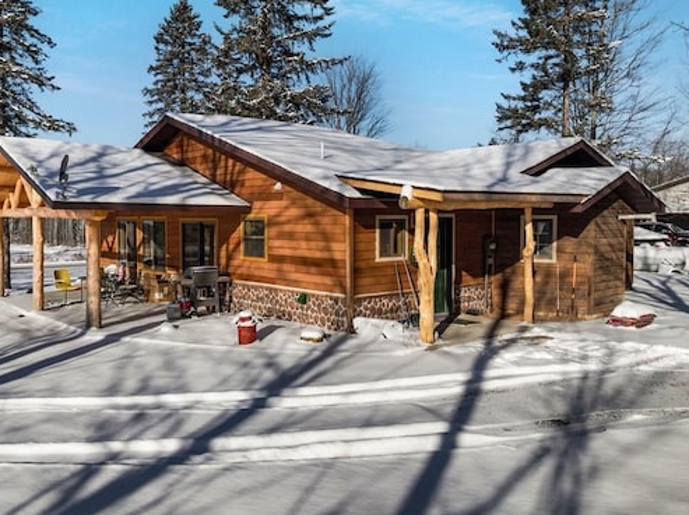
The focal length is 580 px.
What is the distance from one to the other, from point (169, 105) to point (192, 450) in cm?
3102

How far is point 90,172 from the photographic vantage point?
43.3 feet

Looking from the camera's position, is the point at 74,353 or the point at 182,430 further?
the point at 74,353

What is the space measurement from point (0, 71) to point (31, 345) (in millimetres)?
12097

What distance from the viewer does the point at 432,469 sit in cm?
539

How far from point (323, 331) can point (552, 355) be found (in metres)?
3.94

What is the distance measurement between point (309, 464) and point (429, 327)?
5.03m

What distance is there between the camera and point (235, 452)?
18.8ft

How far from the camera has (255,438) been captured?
6.01 meters

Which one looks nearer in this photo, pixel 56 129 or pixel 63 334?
pixel 63 334

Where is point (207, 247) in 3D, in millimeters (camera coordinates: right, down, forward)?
(-3369, -243, 14125)

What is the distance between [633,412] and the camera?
716 cm

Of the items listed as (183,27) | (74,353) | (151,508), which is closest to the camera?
(151,508)

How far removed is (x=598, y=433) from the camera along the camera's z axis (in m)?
6.41

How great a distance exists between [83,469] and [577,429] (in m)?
5.09

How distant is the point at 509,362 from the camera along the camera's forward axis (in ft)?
30.3

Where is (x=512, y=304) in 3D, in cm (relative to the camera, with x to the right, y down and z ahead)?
(373, 105, 1336)

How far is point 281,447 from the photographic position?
587cm

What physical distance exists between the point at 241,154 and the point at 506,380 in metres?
7.52

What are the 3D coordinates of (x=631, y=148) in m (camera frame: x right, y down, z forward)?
(12.12, -4.65, 25.53)

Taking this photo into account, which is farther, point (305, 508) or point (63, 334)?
point (63, 334)

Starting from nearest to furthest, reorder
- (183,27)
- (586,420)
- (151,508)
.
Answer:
1. (151,508)
2. (586,420)
3. (183,27)

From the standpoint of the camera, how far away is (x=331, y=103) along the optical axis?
3773 centimetres
